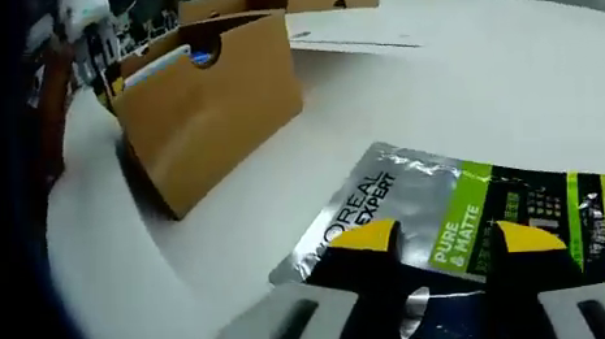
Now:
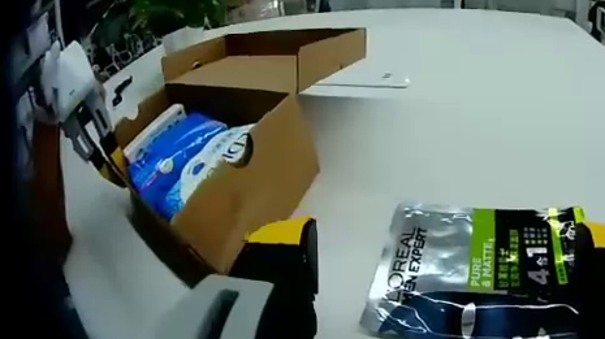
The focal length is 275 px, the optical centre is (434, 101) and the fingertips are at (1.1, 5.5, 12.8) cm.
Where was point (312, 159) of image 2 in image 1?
[295, 92]
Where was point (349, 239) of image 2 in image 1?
[304, 179]
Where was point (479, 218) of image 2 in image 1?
[469, 173]
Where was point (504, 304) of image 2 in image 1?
[473, 294]
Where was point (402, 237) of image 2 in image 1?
[363, 181]
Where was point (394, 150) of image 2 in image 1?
[388, 97]
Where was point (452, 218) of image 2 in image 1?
[433, 169]
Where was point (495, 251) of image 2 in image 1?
[481, 219]
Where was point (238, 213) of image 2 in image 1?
[190, 117]
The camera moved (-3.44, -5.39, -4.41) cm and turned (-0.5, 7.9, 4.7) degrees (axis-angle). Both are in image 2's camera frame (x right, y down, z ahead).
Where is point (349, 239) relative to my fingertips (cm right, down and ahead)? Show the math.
Same point in image 1: (304, 179)
Lens distortion: significant, but it mostly cancels in the depth
Without the rotation = (304, 179) rotated by (0.5, -7.9, -4.7) degrees = (262, 195)
Disparity in x = 262 - 349 = -87 px
Pixels from centre = 262 - 434 = -172 px
Depth = (focal length * move right - pixels from centre * move ahead) / disparity = (275 * (-3.44) - (-172) * (-4.41)) / (-87) = (-946 - 758.52) / (-87) = -1704.52 / (-87) = 19.6 cm
Right of the camera ~ -6.9 cm
Down from the camera ~ 11.3 cm
Offset = (right, down, depth) - fingertips = (-6.9, 11.3, 19.6) - (1.1, 5.5, 12.8) = (-8.0, 5.8, 6.8) cm
Between the fingers? no
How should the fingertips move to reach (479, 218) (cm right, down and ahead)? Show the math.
Same point in image 1: (469, 173)
Lens distortion: too large to triangulate
Estimated depth ~ 20.7 cm
Right of the camera ~ 3.6 cm
Down from the camera ~ 9.6 cm
Offset = (right, down, depth) - fingertips = (3.6, 9.6, 20.7) - (1.1, 5.5, 12.8) = (2.5, 4.1, 7.9) cm
Between the fingers? no
